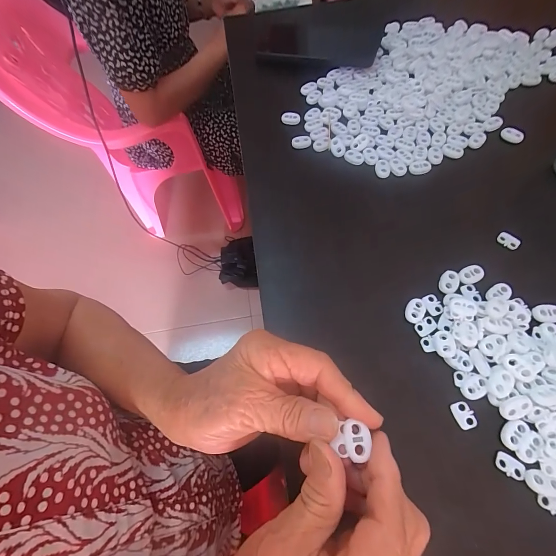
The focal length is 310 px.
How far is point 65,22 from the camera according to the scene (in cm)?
90.4

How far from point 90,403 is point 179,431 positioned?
0.284ft

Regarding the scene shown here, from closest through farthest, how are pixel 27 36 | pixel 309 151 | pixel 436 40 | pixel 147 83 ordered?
pixel 309 151, pixel 436 40, pixel 147 83, pixel 27 36

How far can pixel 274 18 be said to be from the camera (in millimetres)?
513

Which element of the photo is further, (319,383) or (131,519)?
(131,519)

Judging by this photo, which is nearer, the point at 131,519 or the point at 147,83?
the point at 131,519

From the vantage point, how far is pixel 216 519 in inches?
11.43

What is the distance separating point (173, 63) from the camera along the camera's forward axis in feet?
2.530

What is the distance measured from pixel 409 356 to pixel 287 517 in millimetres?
155

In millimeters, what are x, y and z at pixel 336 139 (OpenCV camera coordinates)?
(67, -157, 353)

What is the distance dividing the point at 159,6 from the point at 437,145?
0.696m

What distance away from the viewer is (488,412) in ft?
0.768

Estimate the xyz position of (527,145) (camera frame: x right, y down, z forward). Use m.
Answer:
(0.277, -0.147, 0.346)

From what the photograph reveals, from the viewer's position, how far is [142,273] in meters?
2.199

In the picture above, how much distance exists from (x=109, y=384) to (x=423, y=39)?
1.820ft

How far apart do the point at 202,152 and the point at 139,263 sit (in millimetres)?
1473

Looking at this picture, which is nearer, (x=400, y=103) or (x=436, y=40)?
(x=400, y=103)

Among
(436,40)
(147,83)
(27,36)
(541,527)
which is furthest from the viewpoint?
(27,36)

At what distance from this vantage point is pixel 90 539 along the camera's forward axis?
0.185 meters

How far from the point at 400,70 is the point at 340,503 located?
18.13 inches

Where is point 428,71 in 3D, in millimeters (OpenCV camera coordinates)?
(188, -256, 388)

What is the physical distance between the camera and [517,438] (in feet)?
0.734

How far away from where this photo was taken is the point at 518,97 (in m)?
0.376
